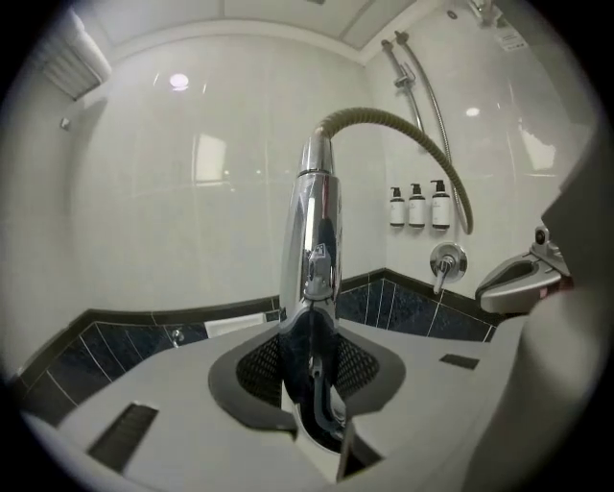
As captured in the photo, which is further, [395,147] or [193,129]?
[395,147]

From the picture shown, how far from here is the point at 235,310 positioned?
0.47 meters

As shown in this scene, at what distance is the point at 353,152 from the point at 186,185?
639 millimetres

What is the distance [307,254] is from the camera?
76 mm

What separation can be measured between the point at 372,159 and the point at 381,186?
13.3cm

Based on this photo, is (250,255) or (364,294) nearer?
(250,255)

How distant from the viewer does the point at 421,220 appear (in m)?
0.45

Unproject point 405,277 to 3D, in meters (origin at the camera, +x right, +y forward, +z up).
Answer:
(0.475, 0.590, -0.159)

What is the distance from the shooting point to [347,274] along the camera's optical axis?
0.62m

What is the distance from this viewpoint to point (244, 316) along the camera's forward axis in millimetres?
477

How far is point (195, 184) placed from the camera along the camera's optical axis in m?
0.37

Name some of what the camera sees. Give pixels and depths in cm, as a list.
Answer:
- handle [313,240]: 7.7 cm

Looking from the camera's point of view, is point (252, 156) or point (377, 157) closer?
point (252, 156)

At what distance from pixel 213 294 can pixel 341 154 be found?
713mm

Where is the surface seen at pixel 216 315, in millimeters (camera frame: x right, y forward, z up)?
(-312, 444, -260)

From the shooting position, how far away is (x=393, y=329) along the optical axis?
0.66 m

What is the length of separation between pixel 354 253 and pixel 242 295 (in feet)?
1.59

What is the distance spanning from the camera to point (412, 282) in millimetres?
556
